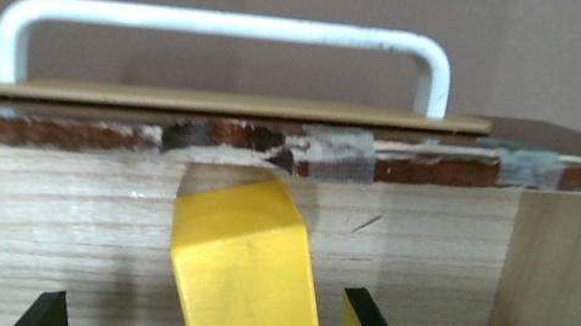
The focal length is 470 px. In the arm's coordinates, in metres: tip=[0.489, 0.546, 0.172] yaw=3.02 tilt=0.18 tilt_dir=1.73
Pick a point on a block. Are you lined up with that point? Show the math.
Block: pixel (245, 267)
Where the gripper would land: (206, 293)
Error right in the image ≈ 0.014 m
Error up in the image ≈ 0.009 m
Image right, in the arm's axes = (cos(yaw), sin(yaw)) = (cos(3.02), sin(3.02)) = (-0.993, 0.121)
Image up, in the arm's axes = (-sin(yaw), cos(yaw)) = (-0.121, -0.993)
Move = error right * image right + error up * image up = 0.014 * (-0.993, 0.121) + 0.009 * (-0.121, -0.993) = (-0.015, -0.007) m
Goal = tip + move = (0.489, 0.546) + (-0.015, -0.007) = (0.474, 0.539) m
Distance to move = sqrt((-0.015)^2 + (-0.007)^2) = 0.017 m
Lined up (within 0.02 m)? 0.017 < 0.02, so yes
